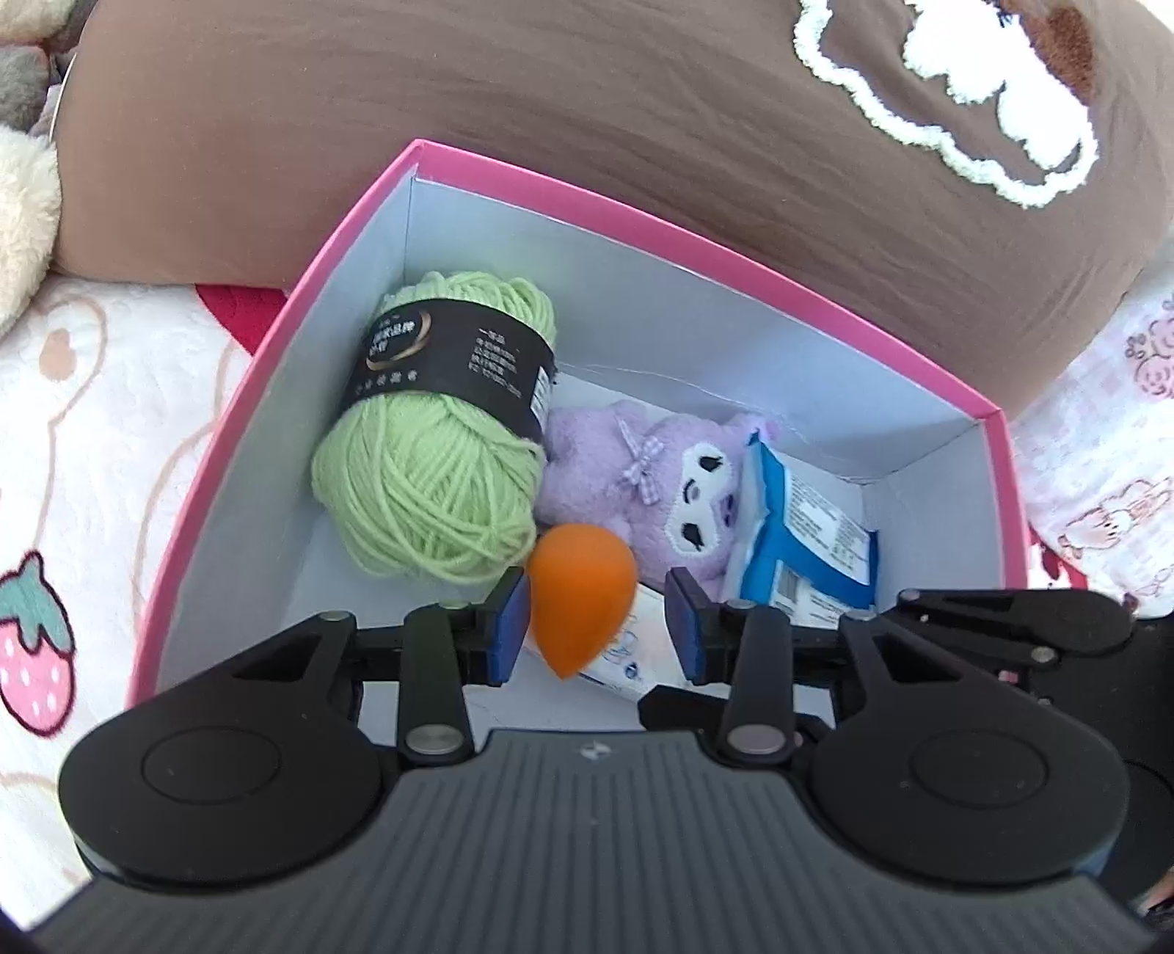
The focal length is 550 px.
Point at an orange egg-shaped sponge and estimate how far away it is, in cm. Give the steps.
Location: (580, 568)
Edges: (579, 524), (587, 663)
Size in pixels = √((587 − 579)² + (663 − 524)²) = 139 px
Real size ≈ 4.9 cm
Distance = focal length × real size / size in pixels = 550 × 4.9 / 139 = 19.4 cm
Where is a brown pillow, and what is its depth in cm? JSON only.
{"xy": [221, 130], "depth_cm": 15.5}
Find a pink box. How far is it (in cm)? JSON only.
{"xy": [666, 319], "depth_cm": 21.9}
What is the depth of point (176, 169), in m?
0.16
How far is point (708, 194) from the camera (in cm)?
18.6
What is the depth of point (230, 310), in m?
0.22
